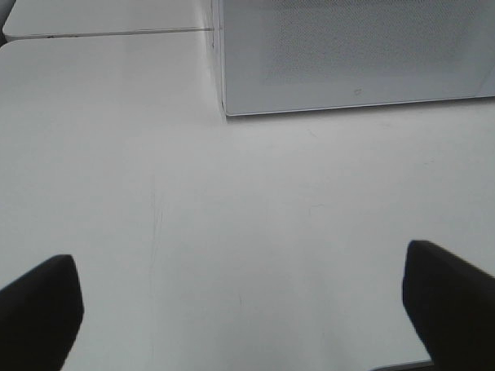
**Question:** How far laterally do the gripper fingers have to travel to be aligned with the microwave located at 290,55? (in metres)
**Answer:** Right: 0.057 m.

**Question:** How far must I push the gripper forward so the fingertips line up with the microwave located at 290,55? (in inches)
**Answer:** Around 14.7 in.

